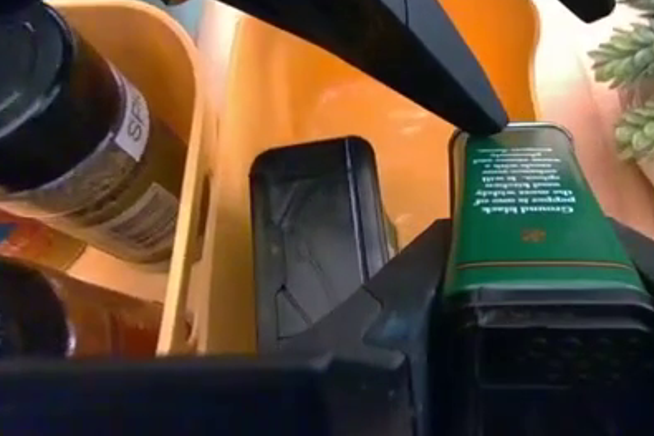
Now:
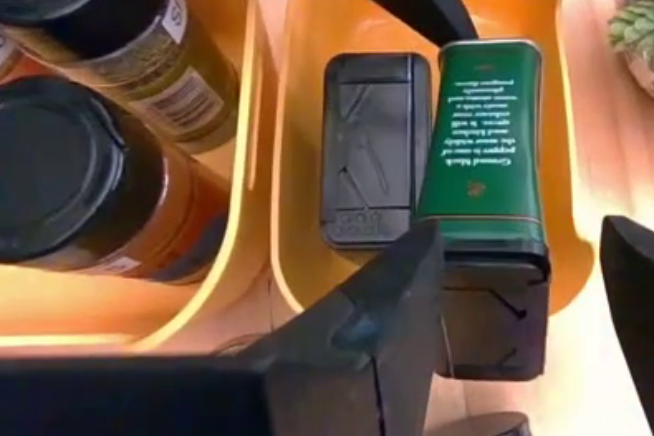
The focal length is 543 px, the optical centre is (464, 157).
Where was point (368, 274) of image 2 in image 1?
on the gripper
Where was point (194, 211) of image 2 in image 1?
hidden
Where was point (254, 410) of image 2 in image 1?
on the gripper
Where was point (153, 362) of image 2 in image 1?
on the gripper
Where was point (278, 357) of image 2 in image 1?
on the gripper
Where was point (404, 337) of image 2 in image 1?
on the gripper
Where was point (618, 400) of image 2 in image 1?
out of view
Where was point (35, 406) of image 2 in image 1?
on the gripper
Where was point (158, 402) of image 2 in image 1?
on the gripper
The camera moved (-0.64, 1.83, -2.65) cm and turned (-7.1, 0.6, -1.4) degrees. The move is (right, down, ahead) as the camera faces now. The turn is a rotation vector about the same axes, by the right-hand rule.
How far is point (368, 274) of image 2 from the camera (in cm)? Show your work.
Same point in image 1: it moves with the camera, so can't triangulate
Depth by eye ≈ 8.0 cm
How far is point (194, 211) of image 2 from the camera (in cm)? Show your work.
Same point in image 1: hidden, so can't triangulate
Depth by eye ≈ 16.0 cm
